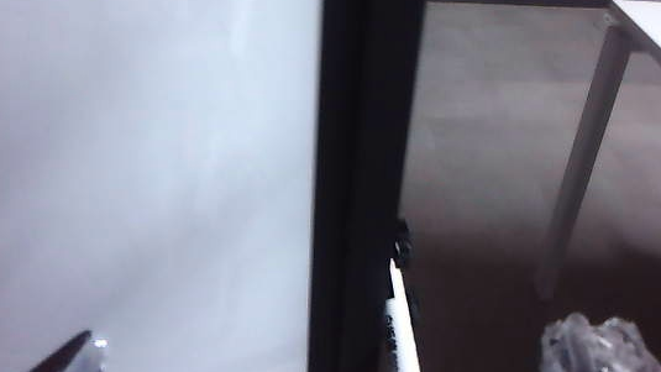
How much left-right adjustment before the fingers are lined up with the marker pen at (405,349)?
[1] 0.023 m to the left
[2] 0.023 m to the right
2
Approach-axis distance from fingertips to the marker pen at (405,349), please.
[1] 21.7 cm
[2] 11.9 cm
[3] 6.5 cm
2
